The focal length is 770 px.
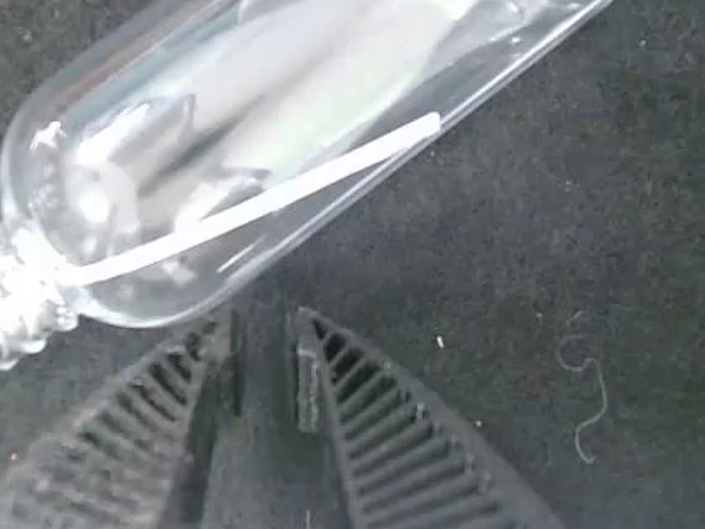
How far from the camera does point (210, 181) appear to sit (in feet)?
0.395

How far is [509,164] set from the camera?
0.472ft

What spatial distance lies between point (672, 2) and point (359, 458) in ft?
0.347

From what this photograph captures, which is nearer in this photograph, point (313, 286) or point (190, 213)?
point (190, 213)

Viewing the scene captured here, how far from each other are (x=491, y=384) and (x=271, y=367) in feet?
0.132

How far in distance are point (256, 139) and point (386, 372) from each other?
0.042 metres

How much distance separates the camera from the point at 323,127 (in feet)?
0.412

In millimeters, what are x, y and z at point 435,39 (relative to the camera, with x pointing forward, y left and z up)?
(129, -14, 38)

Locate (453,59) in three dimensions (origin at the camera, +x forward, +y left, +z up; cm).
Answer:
(13.2, -1.8, 3.5)

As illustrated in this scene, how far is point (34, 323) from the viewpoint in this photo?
116 millimetres

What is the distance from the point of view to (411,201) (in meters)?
0.143

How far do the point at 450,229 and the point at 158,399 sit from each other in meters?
0.064

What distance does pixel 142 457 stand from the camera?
0.314ft

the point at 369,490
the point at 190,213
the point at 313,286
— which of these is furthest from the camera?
the point at 313,286

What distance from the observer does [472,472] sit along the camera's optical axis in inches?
3.79

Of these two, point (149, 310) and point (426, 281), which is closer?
point (149, 310)

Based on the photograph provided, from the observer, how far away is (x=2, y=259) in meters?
0.114

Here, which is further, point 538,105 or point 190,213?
point 538,105

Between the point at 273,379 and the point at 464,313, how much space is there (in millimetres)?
37

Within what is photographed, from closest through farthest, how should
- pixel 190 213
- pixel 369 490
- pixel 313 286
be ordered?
pixel 369 490 → pixel 190 213 → pixel 313 286

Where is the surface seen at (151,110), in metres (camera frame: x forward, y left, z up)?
(0.118, 0.031, 0.024)

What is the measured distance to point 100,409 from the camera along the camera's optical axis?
0.102 metres

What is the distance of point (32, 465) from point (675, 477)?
111mm
